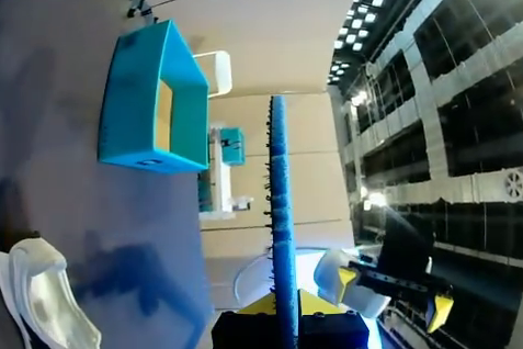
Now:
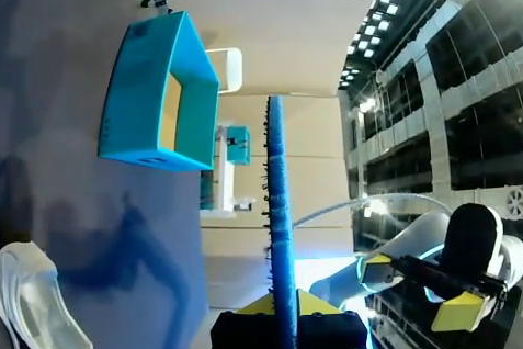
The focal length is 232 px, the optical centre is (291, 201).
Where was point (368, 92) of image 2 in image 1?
[360, 85]
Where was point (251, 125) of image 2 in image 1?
[244, 126]
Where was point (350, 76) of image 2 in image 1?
[340, 70]
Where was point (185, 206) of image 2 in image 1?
[184, 208]
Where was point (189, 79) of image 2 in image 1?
[179, 84]
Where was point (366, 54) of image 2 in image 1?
[355, 47]
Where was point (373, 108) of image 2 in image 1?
[365, 100]
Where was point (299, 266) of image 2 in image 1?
[304, 262]
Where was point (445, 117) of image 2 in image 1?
[438, 105]
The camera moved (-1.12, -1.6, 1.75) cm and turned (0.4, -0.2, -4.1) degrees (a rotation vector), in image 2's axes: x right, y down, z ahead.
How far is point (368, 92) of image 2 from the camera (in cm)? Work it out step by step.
In image 1: (360, 85)
Lens distortion: too large to triangulate
Depth by eye ≈ 599.3 cm
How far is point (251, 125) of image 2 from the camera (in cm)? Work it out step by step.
In image 1: (244, 126)
Lens distortion: small
Corrected for the turn = (244, 126) rotated by (-0.4, 0.2, 4.1) degrees = (250, 125)
Parallax in x = 250 - 251 = -1 px, too small to triangulate
Depth by eye ≈ 254.7 cm
